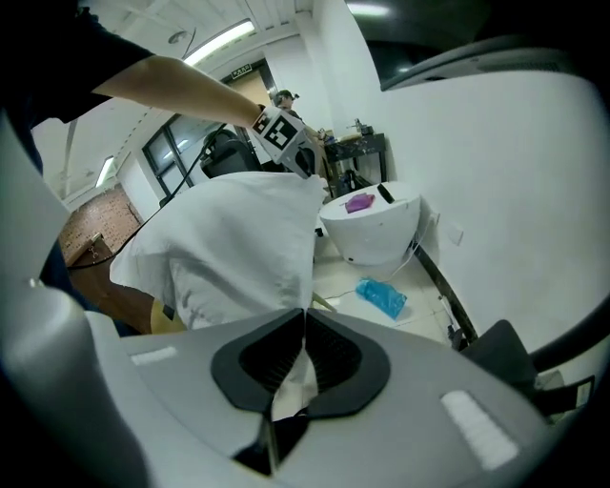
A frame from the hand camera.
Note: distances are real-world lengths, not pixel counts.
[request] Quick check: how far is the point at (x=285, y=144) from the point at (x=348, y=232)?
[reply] Approx. 692 mm.
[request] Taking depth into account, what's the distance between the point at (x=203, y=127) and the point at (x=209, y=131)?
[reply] Approx. 161 mm.
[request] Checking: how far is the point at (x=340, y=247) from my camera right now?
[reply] Approx. 1022 mm.
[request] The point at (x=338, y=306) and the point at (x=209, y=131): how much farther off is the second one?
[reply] Approx. 1232 mm.
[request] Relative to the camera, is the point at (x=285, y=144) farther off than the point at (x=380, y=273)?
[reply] No.
